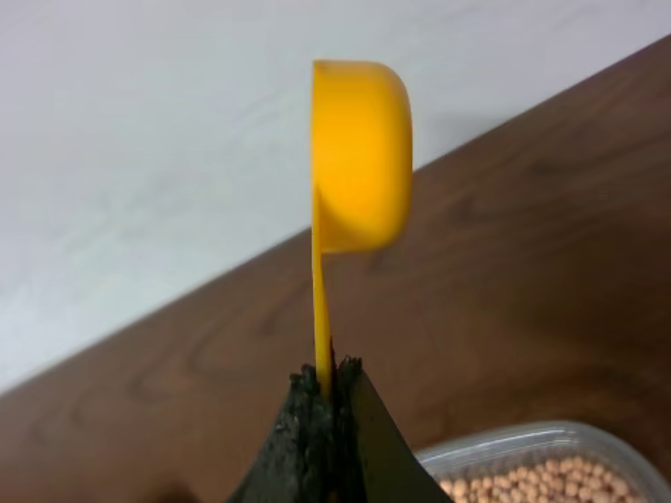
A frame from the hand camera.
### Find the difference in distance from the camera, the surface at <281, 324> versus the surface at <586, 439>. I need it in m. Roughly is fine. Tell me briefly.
The surface at <281, 324> is 0.24 m farther back.

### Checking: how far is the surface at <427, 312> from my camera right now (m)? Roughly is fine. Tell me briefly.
About 0.39 m.

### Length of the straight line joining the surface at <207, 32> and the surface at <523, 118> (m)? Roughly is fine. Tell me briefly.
Just about 0.31 m.

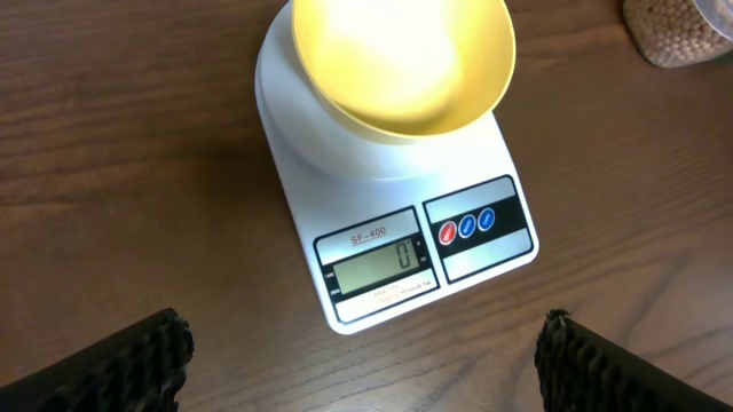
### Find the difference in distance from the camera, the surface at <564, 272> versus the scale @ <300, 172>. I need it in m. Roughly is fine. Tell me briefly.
The surface at <564, 272> is 0.04 m farther back.

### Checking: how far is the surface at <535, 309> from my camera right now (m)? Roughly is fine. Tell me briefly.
About 0.26 m.

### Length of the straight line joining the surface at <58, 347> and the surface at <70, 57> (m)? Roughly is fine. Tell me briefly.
Just about 0.18 m.

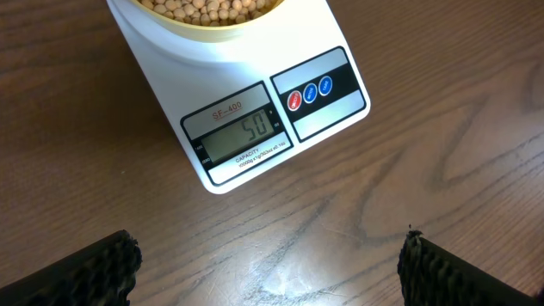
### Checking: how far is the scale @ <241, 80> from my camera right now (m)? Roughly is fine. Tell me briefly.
About 0.20 m.

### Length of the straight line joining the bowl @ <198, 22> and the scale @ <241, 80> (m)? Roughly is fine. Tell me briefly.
Just about 0.05 m.

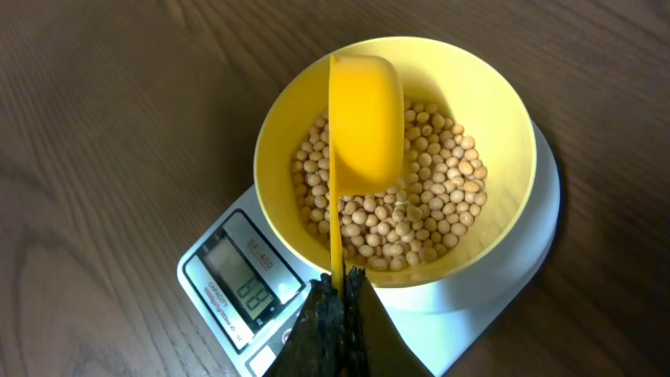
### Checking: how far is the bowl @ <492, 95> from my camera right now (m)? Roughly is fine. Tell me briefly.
About 0.15 m.

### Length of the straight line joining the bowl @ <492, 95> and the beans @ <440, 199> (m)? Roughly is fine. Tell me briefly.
Just about 0.05 m.

